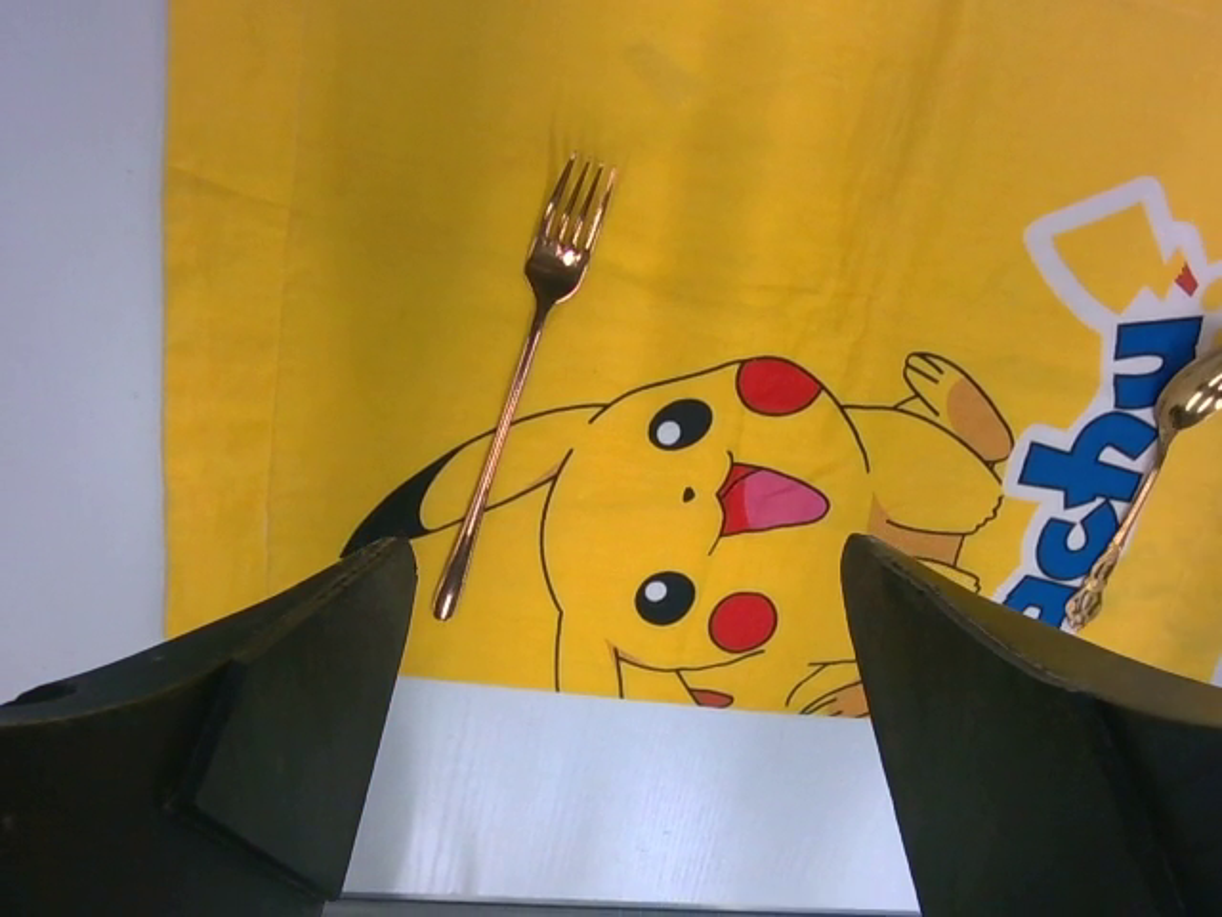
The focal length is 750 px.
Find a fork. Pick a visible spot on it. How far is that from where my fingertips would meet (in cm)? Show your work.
Where the fingertips would meet: at (625, 556), depth ~ 14.9 cm
Fork: at (566, 234), depth ~ 29.8 cm
Ahead = object depth - fingertip depth = 29.8 - 14.9 = 14.9 cm
Right of the fingertips ~ -2.3 cm
Down from the fingertips ~ -10.9 cm
Total distance = sqrt(ahead**2 + right**2 + down**2) = sqrt(14.9**2 + (-2.3)**2 + (-10.9)**2) = 18.6 cm
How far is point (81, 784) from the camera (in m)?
0.061
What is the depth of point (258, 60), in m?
0.265
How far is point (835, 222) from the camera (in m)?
0.310
